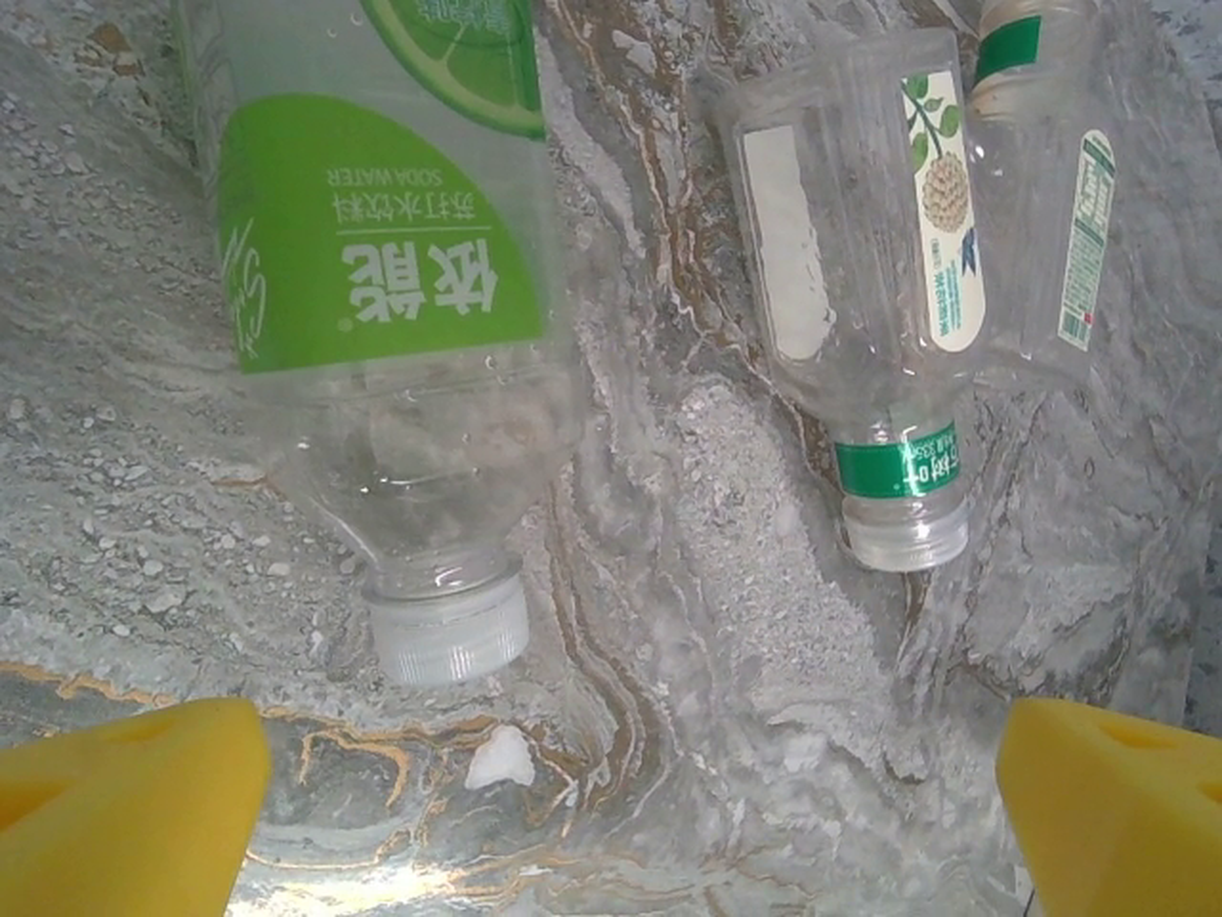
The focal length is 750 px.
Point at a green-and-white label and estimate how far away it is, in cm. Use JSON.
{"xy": [1096, 163], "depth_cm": 26.6}
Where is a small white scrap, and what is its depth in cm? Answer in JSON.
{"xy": [503, 759], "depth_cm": 20.5}
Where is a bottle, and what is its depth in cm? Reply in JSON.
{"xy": [371, 132], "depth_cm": 11.7}
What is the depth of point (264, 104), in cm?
11.4
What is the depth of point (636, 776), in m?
0.235
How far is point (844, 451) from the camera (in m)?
0.244
